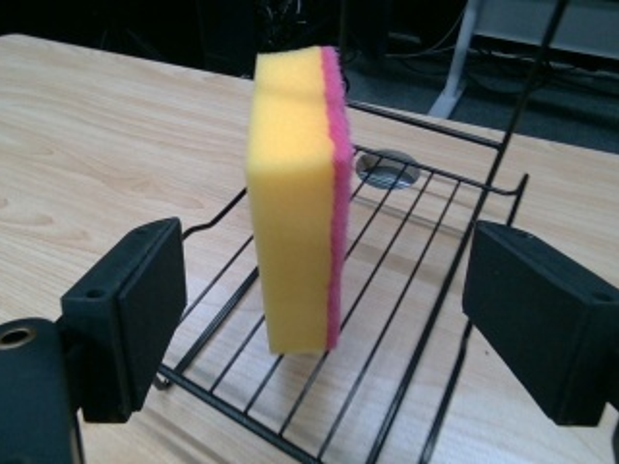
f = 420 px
Hey, how wide's the sponge at (x=298, y=159)?
Answer:
About 2.9 cm.
What's your best estimate of how long the sponge at (x=298, y=159) is?
Answer:
About 12.3 cm.
What's the camera's distance to the sponge at (x=298, y=159)?
Answer:
About 11.5 cm.
